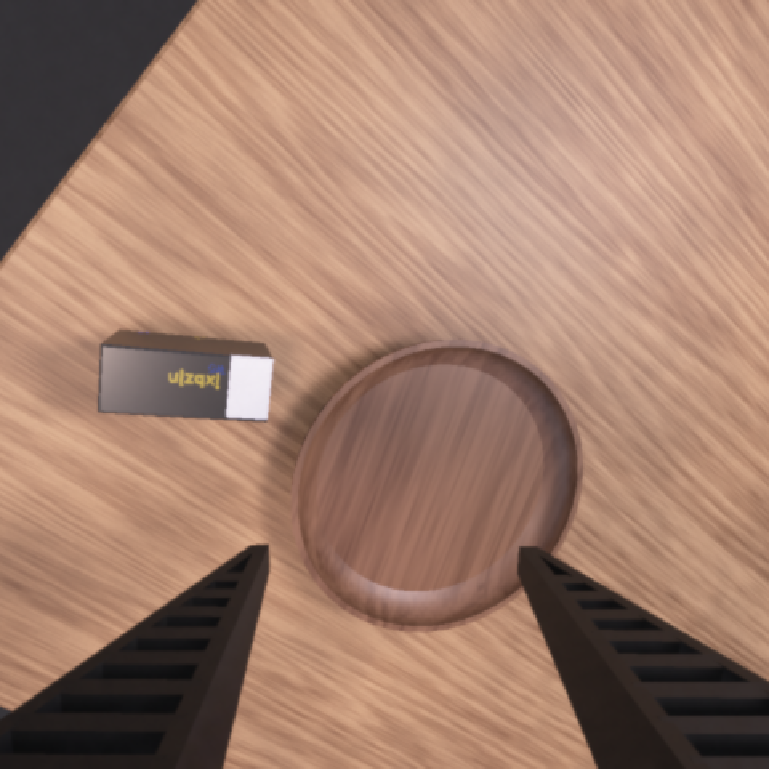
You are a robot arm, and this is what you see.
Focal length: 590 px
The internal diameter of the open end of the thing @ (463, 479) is 12.8 cm.
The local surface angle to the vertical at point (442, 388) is 90°.
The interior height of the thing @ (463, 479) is 1.3 cm.
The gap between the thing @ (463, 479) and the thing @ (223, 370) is 2.1 cm.
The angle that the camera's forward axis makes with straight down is 20°.
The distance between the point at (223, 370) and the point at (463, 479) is 12.6 cm.
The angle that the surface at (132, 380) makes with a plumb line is 90°.
